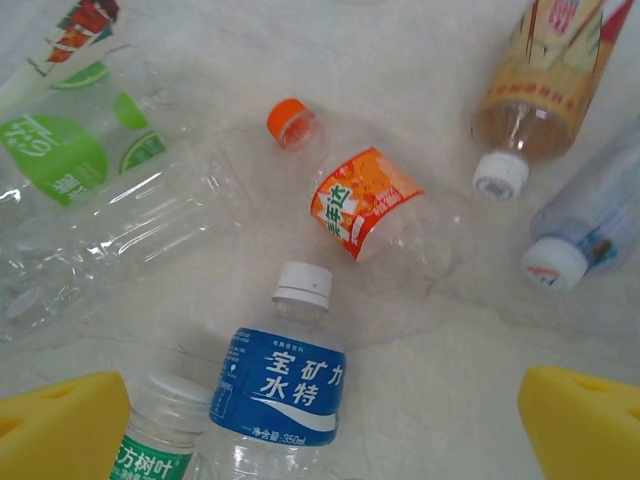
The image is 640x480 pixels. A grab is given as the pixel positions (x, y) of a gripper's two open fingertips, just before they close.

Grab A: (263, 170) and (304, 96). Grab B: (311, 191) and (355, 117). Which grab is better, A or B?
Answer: A

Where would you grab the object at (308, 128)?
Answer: [[264, 115], [322, 150]]

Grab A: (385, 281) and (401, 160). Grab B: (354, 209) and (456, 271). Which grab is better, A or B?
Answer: A

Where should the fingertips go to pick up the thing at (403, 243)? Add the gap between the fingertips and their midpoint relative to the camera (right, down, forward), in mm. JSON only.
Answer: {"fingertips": [[339, 267], [428, 186]], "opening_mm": 78, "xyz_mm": [43, -10, 241]}

